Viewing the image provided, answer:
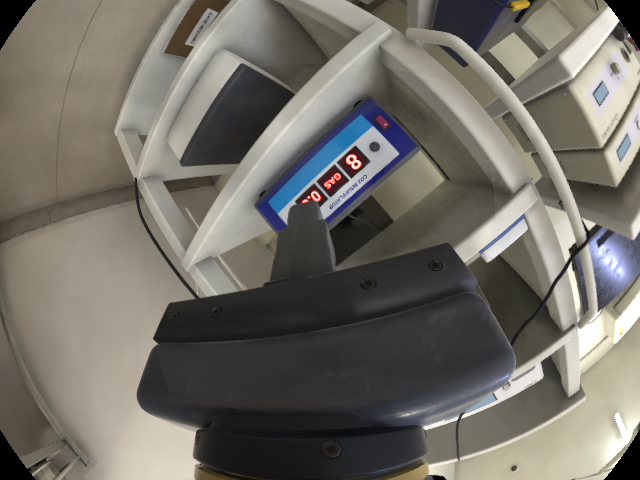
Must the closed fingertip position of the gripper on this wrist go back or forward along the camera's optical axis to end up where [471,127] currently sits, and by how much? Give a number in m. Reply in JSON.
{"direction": "forward", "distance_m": 0.044}

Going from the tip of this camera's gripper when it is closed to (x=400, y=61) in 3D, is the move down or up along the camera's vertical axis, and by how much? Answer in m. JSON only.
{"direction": "up", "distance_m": 0.203}

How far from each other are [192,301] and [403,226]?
546mm

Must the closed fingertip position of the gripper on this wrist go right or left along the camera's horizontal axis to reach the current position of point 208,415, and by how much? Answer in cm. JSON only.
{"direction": "left", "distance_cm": 1.8}

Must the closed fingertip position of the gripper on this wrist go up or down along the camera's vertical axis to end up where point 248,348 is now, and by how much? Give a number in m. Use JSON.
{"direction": "down", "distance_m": 0.046}

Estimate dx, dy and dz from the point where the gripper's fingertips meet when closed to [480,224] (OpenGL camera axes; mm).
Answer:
(204, 1, -69)

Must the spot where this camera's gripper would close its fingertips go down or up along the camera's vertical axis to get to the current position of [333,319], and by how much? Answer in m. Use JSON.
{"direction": "down", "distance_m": 0.038}

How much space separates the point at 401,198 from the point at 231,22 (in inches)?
35.52

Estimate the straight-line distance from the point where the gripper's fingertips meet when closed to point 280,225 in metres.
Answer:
0.242

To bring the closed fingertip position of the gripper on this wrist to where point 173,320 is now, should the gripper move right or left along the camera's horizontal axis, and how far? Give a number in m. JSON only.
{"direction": "left", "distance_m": 0.046}

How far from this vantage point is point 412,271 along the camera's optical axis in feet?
0.198

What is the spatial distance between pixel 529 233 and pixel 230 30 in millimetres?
608

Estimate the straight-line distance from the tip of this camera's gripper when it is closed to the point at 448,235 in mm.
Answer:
227

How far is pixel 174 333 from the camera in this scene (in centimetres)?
6.3

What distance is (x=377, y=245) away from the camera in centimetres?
60.0

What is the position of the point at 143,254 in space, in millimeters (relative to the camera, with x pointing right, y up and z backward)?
(-699, -57, -695)

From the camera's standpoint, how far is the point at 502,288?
43.6 cm

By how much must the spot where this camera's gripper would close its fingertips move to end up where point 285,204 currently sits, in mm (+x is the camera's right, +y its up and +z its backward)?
(-50, 44, -225)

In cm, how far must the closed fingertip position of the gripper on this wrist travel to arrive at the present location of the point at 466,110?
23.1

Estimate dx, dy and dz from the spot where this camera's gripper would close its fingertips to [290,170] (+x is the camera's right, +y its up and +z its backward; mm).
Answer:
(-41, 100, -211)
